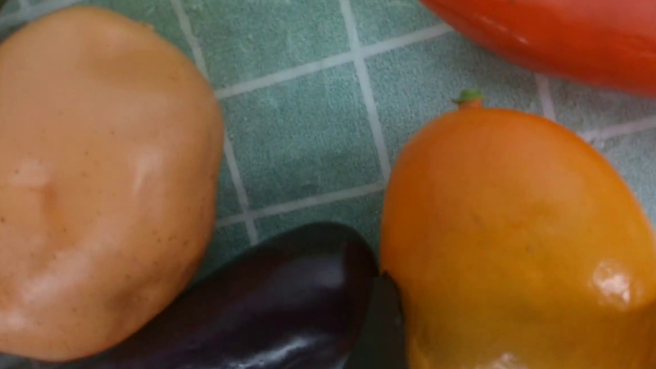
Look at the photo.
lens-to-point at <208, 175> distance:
13.2 centimetres.
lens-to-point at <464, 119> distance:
11.6 centimetres.
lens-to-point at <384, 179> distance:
15.9 centimetres.
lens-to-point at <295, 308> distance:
13.1 centimetres.
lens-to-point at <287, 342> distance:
13.2 centimetres.
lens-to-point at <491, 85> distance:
14.9 centimetres.
